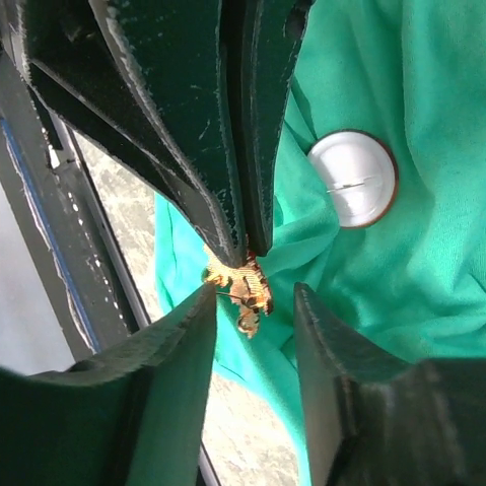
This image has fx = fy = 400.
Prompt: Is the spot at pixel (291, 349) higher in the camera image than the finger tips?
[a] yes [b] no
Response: [b] no

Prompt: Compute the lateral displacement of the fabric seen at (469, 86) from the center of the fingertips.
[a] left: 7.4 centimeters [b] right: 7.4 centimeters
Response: [b] right: 7.4 centimeters

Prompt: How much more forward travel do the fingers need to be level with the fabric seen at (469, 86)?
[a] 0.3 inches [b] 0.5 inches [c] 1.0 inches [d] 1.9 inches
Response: [d] 1.9 inches

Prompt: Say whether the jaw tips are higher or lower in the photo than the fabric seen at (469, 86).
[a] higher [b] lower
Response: [b] lower

